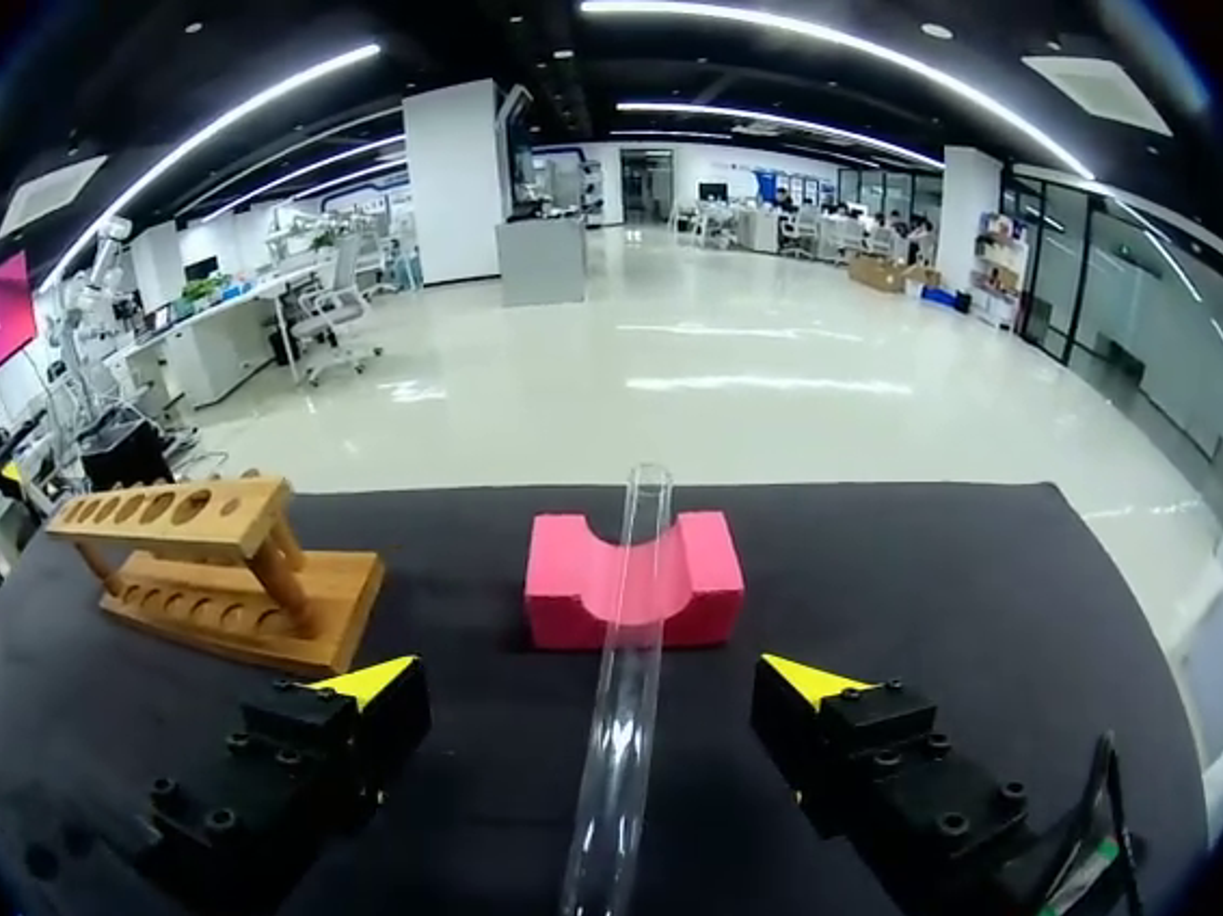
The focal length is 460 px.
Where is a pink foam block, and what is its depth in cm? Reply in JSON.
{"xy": [571, 571], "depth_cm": 16.8}
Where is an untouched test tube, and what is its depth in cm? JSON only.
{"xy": [599, 876], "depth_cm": 10.7}
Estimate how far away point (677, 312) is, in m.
3.19
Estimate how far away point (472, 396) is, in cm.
219.7
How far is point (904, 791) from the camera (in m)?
0.05
